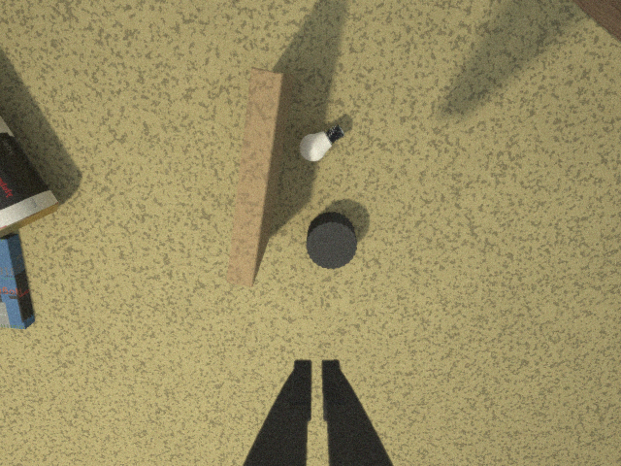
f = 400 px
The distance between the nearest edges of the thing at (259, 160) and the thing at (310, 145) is 12 millimetres.
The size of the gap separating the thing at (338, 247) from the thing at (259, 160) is 30 millimetres.
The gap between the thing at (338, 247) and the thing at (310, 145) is 43 millimetres.
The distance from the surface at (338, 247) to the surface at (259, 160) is 106 millimetres.
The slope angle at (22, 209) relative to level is 60°.
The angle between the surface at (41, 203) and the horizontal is 84°.
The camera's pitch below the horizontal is 69°.
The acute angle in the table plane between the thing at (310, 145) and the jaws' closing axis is 30°.
